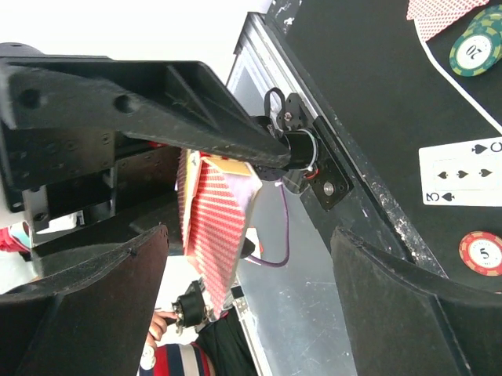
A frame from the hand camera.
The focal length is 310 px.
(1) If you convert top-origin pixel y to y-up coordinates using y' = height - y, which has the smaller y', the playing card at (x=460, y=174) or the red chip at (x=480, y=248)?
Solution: the red chip
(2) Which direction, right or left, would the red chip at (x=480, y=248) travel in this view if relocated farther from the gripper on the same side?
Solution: right
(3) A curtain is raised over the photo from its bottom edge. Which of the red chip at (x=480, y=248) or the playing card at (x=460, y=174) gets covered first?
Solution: the red chip
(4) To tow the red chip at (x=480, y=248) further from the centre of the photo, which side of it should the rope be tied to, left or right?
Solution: right
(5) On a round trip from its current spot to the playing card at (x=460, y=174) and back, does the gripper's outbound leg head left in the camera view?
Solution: no
